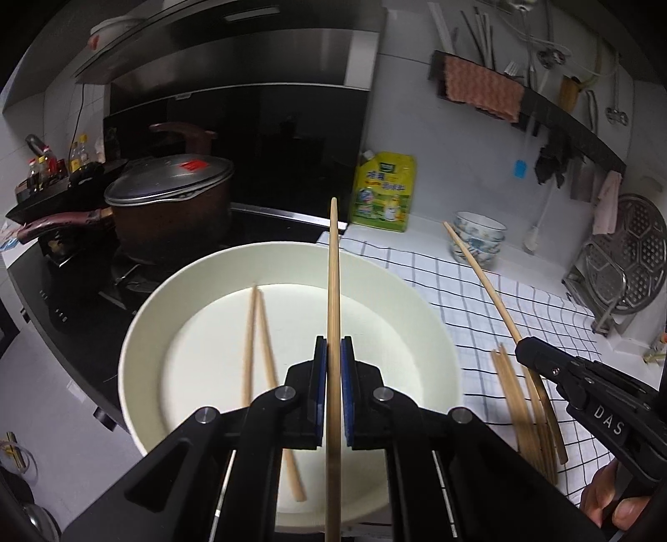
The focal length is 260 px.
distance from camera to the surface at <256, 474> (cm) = 4
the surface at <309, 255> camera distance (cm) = 31
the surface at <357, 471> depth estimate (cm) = 16
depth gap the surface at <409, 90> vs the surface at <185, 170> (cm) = 17
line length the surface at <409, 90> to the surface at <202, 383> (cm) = 61
